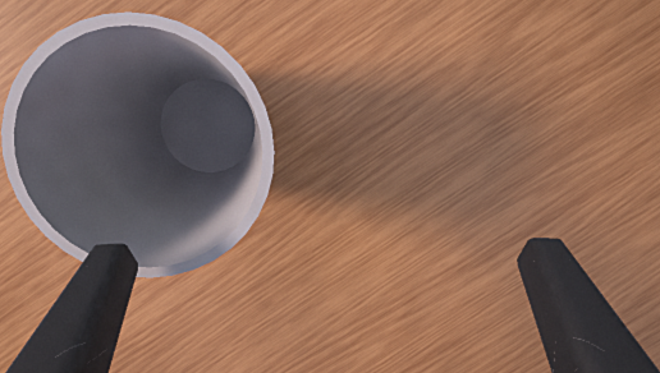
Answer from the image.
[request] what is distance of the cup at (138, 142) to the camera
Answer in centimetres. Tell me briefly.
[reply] From the viewpoint of this photo, the cup at (138, 142) is 18.2 centimetres away.
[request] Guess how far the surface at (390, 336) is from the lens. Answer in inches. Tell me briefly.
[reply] The camera sees the surface at (390, 336) at a depth of 9.4 inches.
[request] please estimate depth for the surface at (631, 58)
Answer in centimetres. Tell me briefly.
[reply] In this image, the depth of the surface at (631, 58) is roughly 21.7 centimetres.
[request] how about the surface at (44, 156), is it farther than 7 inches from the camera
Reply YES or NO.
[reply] NO.
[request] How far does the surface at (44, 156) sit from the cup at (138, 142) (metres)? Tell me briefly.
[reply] distance from the cup at (138, 142) to the surface at (44, 156) is roughly 0.057 metres
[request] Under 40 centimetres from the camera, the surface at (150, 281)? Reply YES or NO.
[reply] YES.
